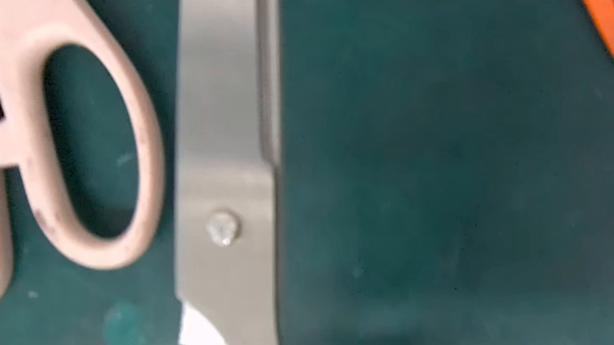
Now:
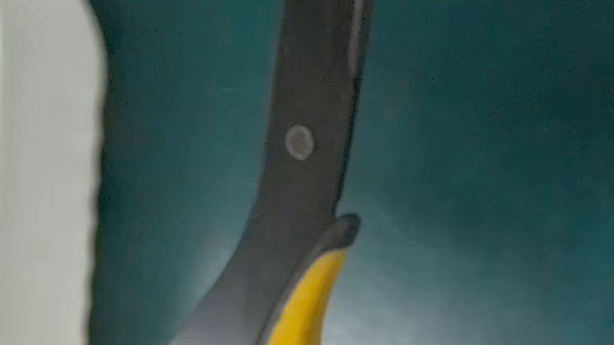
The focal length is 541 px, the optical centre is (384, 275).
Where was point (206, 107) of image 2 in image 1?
out of view
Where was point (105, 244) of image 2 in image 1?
out of view
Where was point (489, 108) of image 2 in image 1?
out of view
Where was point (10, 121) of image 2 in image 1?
out of view
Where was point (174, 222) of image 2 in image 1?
out of view
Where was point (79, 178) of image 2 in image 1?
out of view
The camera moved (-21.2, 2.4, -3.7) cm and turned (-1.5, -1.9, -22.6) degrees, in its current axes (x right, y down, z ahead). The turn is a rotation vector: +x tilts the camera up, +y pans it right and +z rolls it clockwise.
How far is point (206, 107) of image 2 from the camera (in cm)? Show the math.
Same point in image 1: out of view, so can't triangulate
Estimated depth ≈ 20.6 cm
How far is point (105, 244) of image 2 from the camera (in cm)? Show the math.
Same point in image 1: out of view, so can't triangulate
Estimated depth ≈ 21.8 cm
